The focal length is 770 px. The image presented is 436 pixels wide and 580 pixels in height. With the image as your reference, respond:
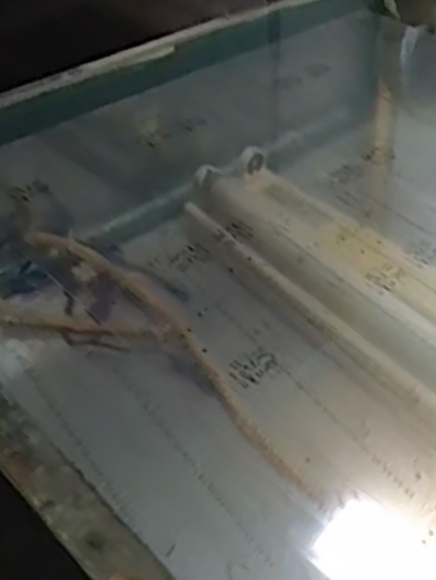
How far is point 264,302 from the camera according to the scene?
1.353 feet

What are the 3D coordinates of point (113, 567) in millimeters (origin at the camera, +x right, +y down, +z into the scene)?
(-40, 107, 300)

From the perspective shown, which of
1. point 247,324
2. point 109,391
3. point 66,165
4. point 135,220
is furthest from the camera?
point 135,220

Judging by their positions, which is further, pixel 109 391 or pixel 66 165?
pixel 66 165

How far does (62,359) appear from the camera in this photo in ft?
2.09

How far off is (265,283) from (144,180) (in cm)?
42.8

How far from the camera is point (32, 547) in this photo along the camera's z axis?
0.55 meters

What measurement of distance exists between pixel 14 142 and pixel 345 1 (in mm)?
380

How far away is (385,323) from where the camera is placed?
0.39 meters

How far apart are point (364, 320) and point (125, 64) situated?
0.37 metres

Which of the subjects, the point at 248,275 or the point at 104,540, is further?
the point at 248,275

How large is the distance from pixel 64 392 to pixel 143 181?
266 mm

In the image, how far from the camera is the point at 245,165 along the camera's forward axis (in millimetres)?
732

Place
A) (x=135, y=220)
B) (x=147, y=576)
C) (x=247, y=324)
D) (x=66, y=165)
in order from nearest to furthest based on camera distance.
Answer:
(x=147, y=576), (x=247, y=324), (x=66, y=165), (x=135, y=220)

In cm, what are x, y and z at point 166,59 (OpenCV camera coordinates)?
(-4.6, -20.6, 69.8)

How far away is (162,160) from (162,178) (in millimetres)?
27

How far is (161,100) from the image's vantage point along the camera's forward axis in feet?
2.42

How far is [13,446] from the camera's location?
0.35 metres

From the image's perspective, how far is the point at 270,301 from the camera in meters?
0.41

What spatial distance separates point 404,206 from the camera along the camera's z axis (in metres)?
0.46

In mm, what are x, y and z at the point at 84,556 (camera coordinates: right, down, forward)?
(-52, 104, 307)

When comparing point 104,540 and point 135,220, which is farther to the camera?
point 135,220

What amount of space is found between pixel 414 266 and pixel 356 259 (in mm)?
32
